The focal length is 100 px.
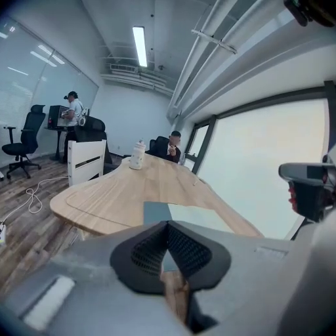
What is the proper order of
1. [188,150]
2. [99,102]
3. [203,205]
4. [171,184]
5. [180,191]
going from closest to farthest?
[203,205]
[180,191]
[171,184]
[188,150]
[99,102]

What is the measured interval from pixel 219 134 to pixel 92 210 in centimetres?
172.4

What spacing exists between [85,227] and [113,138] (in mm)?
3764

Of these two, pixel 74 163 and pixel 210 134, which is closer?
pixel 74 163

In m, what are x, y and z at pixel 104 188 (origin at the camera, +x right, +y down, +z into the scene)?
(-0.218, 0.069, 0.300)

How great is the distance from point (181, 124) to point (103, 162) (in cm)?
248.6

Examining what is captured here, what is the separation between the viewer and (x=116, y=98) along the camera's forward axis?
2.861 meters

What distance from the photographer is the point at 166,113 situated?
3111mm

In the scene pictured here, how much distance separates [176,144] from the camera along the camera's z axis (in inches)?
64.05

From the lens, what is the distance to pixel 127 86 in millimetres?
2798

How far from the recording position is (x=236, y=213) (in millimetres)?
452

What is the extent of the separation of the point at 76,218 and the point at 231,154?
1.382 m

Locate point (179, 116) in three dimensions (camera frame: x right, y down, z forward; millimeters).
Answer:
(359, -1574, 2824)

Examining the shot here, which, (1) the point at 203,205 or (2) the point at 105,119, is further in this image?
(2) the point at 105,119

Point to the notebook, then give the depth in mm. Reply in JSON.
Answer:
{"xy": [194, 214], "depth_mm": 325}

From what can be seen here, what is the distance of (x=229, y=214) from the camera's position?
0.412 metres

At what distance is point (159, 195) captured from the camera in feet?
1.290

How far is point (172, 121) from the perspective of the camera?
328.7cm
